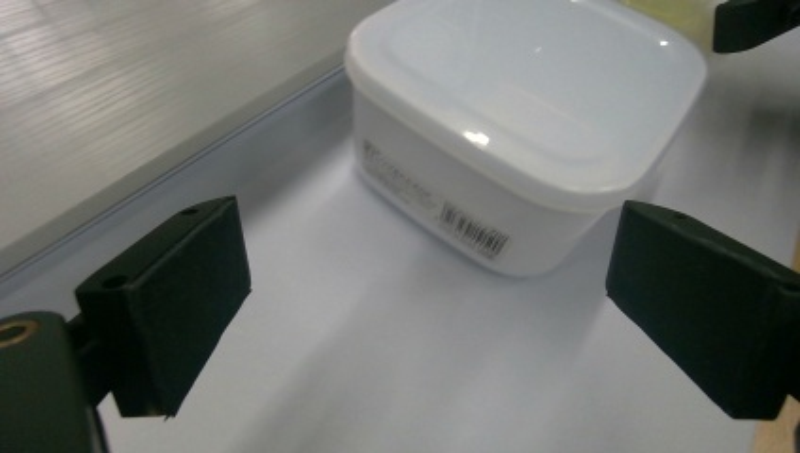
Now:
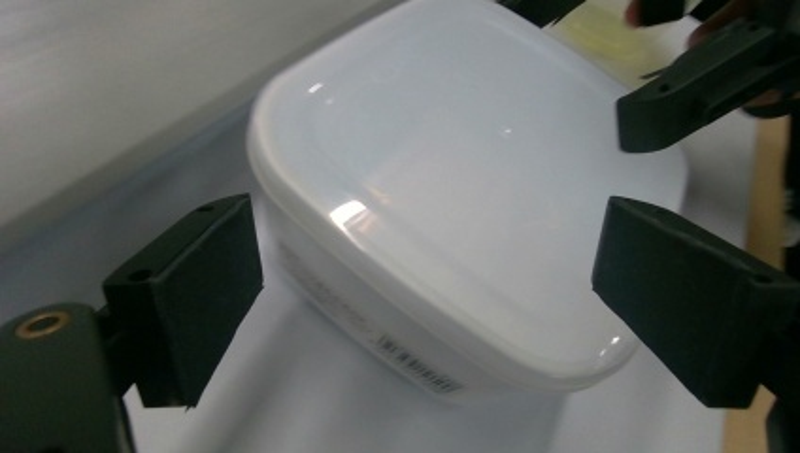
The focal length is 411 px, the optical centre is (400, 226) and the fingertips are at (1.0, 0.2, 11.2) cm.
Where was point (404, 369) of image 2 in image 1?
[462, 240]
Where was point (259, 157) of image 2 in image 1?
[354, 66]
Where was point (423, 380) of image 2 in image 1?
[478, 247]
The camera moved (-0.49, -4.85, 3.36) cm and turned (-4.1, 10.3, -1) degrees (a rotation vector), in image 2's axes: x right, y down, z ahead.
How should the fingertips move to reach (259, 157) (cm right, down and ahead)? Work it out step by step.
Same point in image 1: (354, 66)
Lens distortion: small
Corrected for the turn = (354, 66) rotated by (4.1, -10.3, 1) degrees = (277, 23)
Shift in y = 23 − 157 = -134 px
Pixels from centre = 23 − 226 = -203 px
Depth = (focal length × move down − pixels from centre × move ahead) ÷ shift = (411 × (-4.85) − (-203) × 3.36) ÷ (-134) = (-1993.35 − (-682.08)) ÷ (-134) = -1311.27 ÷ (-134) = 9.8 cm
Right of the camera = (x − centre x) × depth ÷ focal length = (259 − 400) × 9.8 ÷ 411 = -3.4 cm
Down from the camera = (y − centre y) × depth ÷ focal length = (157 − 226) × 9.8 ÷ 411 = -1.6 cm
From the fingertips = (right, down, depth) − fingertips = (-3.4, -1.6, 9.8) − (1.0, 0.2, 11.2) = (-4.4, -1.8, -1.4) cm
Between the fingers? no
